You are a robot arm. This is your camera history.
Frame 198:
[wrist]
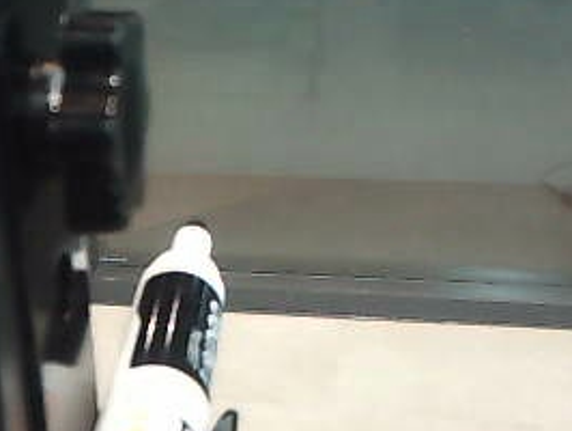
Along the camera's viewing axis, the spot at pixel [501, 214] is 1.8 meters out.
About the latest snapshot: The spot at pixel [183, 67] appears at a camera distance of 1.7 meters.
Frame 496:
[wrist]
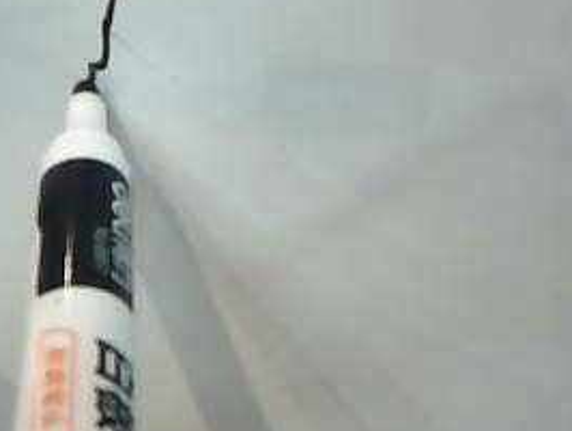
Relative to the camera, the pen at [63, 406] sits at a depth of 0.1 meters.
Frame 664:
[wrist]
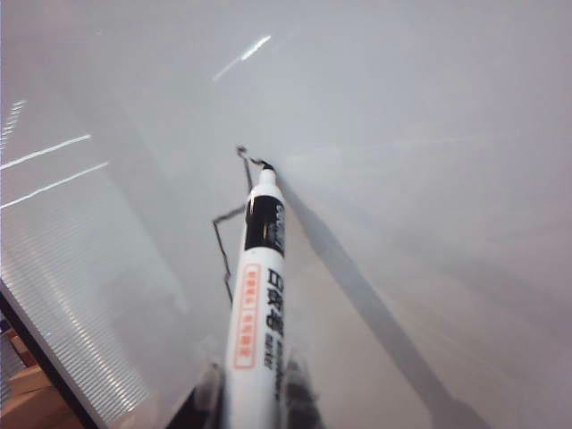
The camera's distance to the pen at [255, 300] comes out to 0.1 meters.
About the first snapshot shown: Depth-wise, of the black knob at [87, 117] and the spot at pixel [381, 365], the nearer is the black knob at [87, 117].
